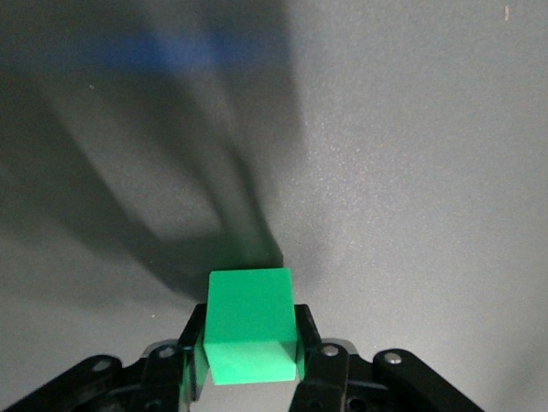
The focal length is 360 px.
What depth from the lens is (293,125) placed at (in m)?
0.113

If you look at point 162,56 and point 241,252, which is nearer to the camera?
point 162,56

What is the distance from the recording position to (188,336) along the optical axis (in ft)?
0.433

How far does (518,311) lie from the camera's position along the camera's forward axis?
23.0cm

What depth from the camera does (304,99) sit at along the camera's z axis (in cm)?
10.8

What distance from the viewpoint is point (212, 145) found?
113mm

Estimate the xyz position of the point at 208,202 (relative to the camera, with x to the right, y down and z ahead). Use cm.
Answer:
(-2.3, -0.1, 12.7)

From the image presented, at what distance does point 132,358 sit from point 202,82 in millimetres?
153

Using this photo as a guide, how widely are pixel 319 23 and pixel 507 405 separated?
0.451m

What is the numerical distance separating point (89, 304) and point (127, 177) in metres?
0.071

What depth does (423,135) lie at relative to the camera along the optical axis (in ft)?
0.408

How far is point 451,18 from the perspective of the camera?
3.90 inches

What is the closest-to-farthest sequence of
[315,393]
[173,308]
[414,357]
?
[315,393] < [414,357] < [173,308]

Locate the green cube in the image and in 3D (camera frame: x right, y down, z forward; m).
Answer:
(252, 325), at (-0.008, 0.045, 0.135)

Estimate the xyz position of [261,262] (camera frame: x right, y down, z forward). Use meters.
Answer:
(-0.005, 0.025, 0.154)

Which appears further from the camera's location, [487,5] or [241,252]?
[241,252]

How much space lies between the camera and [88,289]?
0.478 feet

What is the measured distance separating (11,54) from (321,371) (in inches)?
4.62
